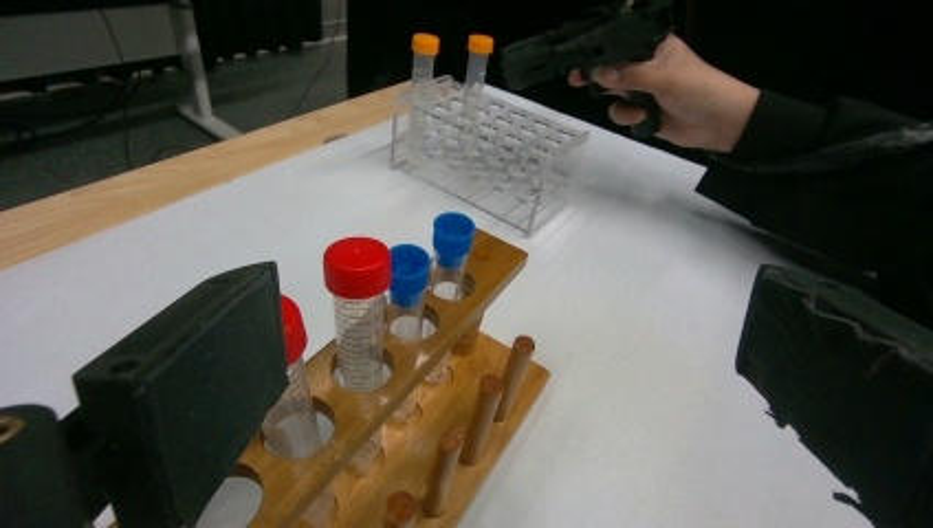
Prompt: How far would I have to move to get from the blue cap at pixel (410, 258) to the red cap at pixel (357, 258) in a straight line? No need to be exact. Reply in plain English.
Response: 25 millimeters

Prompt: Distance of the red cap at pixel (357, 258) from the lens? No need to be exact. Reply in plain English.
Response: Estimated at 146 millimeters.

Prompt: What's the grasp width for the red cap at pixel (357, 258)? No need to be exact. Reply in plain English.
Response: Somewhere near 20 millimeters.

